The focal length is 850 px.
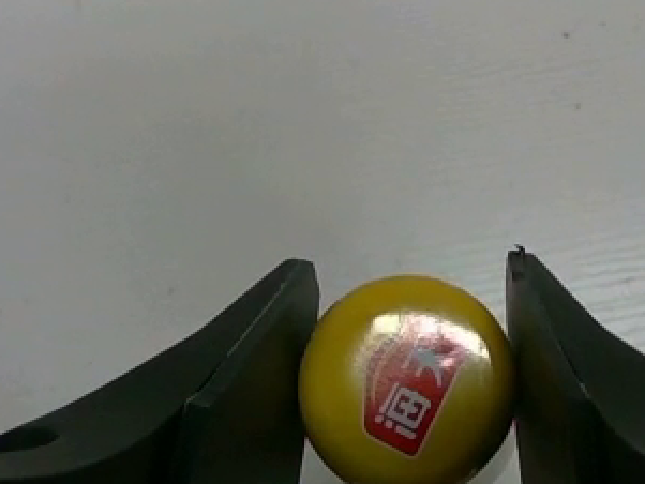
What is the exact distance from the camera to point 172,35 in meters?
0.356

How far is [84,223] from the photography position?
340 millimetres

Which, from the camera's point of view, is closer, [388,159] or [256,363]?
[256,363]

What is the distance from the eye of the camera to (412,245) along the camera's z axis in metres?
0.324

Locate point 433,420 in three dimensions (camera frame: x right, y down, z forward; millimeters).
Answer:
(16, 25, 119)

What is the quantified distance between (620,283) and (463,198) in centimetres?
6.8

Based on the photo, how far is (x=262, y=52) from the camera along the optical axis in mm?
350

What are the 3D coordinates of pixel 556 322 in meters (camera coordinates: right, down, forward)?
(0.030, 0.010, 0.107)

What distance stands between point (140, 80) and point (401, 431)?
0.265 m

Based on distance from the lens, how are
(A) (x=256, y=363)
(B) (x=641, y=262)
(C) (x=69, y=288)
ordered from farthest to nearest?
(C) (x=69, y=288)
(B) (x=641, y=262)
(A) (x=256, y=363)

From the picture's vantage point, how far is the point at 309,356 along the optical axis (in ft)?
0.420

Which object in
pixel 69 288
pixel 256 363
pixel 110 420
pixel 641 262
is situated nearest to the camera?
pixel 110 420

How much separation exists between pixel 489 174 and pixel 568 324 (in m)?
0.229

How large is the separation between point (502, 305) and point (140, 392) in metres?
0.238

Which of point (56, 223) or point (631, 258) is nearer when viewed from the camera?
point (631, 258)

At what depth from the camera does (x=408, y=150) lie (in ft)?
1.091

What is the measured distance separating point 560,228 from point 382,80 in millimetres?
94

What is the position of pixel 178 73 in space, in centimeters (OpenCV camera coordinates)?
(-5.8, -6.9, 35.1)

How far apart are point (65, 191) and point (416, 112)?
141 millimetres

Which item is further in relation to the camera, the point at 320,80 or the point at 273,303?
the point at 320,80

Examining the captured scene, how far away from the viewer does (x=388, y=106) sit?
13.31 inches

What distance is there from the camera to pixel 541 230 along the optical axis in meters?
0.320

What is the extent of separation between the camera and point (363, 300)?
12.9 cm
